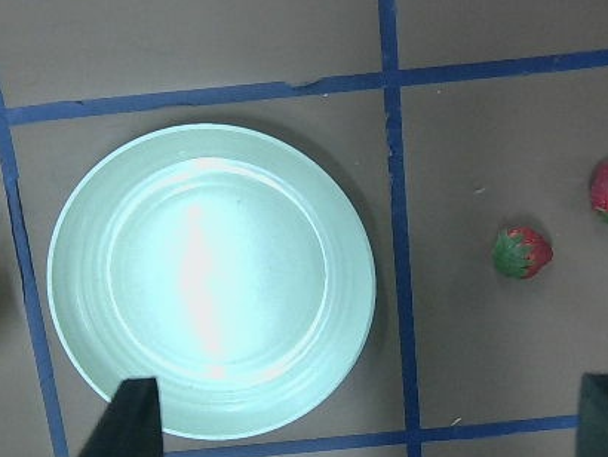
Measured along the approach axis, the fingertips are short of the plate at <209, 261> by 270 millimetres.
With respect to the gripper tips, the lateral displacement of the plate at <209, 261> is 86 millimetres left.
